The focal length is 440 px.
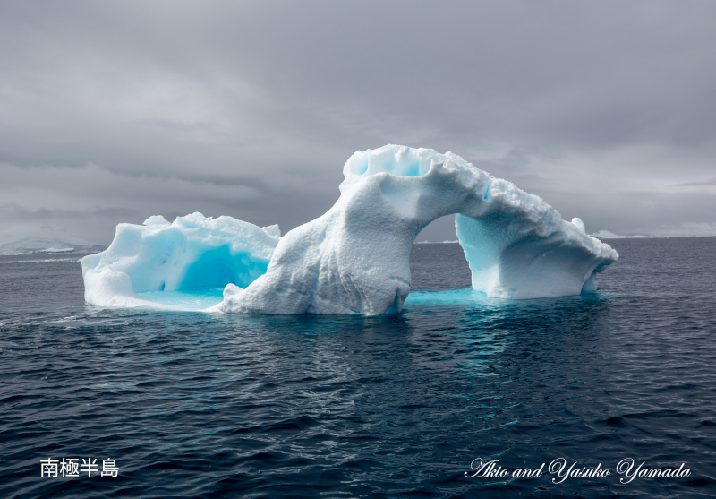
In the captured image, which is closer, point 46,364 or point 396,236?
point 46,364

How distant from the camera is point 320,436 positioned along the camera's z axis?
6.40 metres

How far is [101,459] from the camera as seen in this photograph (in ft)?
19.1

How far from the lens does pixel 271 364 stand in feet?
33.1

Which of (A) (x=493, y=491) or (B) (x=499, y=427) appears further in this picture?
(B) (x=499, y=427)

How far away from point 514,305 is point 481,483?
14.2 meters

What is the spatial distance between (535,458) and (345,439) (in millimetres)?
2554

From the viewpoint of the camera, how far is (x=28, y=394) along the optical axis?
27.5 feet

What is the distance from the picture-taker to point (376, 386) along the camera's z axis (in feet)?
27.9

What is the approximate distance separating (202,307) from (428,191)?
10.9 metres

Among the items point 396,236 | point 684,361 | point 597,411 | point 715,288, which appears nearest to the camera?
point 597,411

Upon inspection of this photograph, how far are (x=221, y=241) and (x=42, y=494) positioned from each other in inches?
745

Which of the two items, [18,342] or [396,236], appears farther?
[396,236]

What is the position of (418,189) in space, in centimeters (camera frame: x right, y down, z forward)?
(231, -229, 1688)

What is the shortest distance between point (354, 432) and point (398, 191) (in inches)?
459

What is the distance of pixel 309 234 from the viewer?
1720cm

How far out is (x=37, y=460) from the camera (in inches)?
230

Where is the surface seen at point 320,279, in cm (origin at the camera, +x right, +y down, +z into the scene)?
(-140, 112, 1669)

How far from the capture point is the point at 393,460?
5723mm

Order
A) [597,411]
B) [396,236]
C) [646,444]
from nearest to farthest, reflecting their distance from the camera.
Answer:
[646,444] → [597,411] → [396,236]

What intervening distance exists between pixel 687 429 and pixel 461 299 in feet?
48.0

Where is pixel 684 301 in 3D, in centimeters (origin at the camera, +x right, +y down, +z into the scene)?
(1370, 218, 1853)

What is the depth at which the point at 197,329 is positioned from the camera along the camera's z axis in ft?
47.5
